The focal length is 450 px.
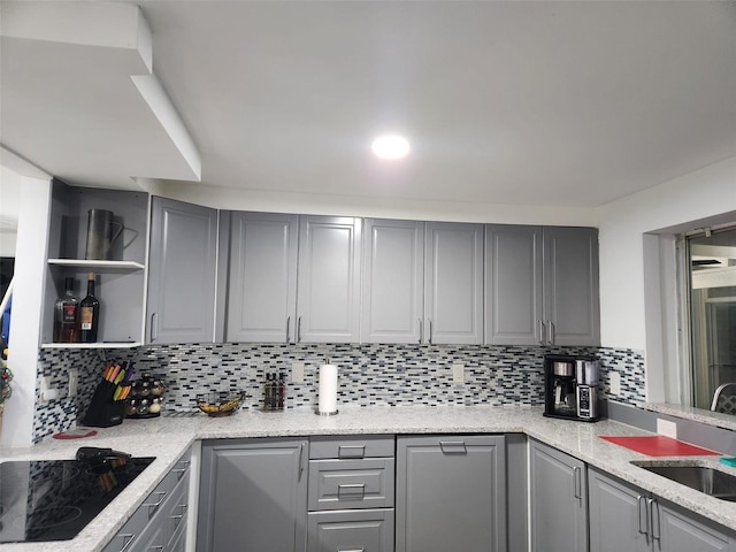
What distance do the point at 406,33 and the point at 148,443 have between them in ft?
6.77

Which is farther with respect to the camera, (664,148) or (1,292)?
(1,292)

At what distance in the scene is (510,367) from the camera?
3.33 meters

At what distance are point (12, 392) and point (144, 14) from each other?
1793 millimetres

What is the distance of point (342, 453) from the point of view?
99.9 inches

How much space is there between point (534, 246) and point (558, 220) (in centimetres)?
33

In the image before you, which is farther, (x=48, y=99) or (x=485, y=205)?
(x=485, y=205)

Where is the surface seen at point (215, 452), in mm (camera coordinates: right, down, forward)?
(-812, 941, 2420)

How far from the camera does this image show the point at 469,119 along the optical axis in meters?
1.84

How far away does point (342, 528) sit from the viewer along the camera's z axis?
8.16 ft

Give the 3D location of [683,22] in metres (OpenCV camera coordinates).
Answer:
(0.85, -0.69, 1.23)

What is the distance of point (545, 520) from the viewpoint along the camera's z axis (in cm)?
249

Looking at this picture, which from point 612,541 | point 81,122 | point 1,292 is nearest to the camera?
point 81,122

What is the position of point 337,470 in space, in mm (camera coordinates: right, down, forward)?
(-170, 1086, 2529)

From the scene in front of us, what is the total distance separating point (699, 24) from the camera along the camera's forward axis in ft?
4.06

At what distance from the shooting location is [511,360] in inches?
131

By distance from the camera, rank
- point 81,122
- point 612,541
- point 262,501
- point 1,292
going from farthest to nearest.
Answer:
point 1,292 > point 262,501 > point 612,541 > point 81,122

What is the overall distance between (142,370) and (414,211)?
6.76 feet

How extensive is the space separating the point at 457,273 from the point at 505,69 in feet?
5.63

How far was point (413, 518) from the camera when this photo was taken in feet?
8.41

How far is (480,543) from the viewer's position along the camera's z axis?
8.52 ft

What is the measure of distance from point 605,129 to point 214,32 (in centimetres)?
157

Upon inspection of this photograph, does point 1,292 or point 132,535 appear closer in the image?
point 132,535
